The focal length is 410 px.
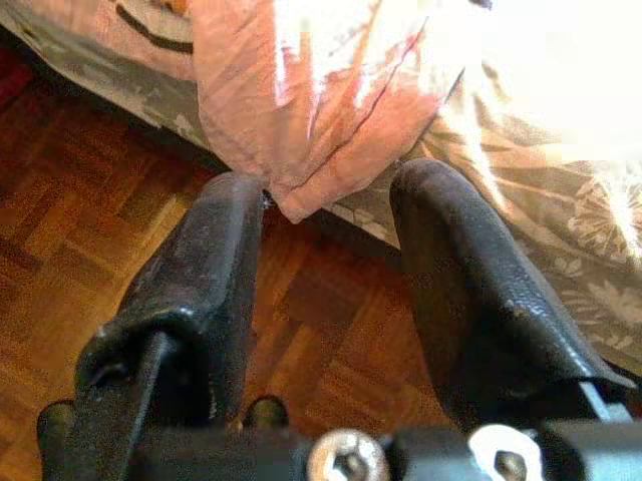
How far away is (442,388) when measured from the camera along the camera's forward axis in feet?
0.23

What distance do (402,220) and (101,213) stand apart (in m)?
0.78

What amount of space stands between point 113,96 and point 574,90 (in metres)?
0.56

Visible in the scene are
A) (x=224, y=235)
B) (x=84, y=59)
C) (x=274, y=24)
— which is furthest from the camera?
(x=84, y=59)

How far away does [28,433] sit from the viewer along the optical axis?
0.66 m

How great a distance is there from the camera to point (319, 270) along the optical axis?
0.76m

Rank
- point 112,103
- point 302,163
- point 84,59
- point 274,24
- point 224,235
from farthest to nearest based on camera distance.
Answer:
point 112,103, point 84,59, point 302,163, point 274,24, point 224,235

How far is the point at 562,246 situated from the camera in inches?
14.73

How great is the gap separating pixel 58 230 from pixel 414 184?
2.669 ft

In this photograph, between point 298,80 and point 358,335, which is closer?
point 298,80

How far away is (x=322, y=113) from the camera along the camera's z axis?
363 millimetres

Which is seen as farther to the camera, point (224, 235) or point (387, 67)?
point (387, 67)

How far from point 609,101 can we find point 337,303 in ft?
1.69

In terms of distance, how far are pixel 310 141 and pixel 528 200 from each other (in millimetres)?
205

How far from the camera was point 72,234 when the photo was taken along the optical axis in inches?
28.94

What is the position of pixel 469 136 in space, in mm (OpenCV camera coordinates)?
(134, -87, 351)

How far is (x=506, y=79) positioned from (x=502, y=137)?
52 mm

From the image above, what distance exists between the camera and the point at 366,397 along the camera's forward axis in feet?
2.37

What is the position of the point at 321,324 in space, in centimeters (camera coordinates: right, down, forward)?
(0.8, 16.0, 73.9)

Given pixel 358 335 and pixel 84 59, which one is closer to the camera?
pixel 84 59

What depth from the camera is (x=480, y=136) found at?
0.35m

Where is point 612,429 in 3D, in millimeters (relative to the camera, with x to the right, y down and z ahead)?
(39, 25, 53)

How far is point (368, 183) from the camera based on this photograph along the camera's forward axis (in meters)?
0.41
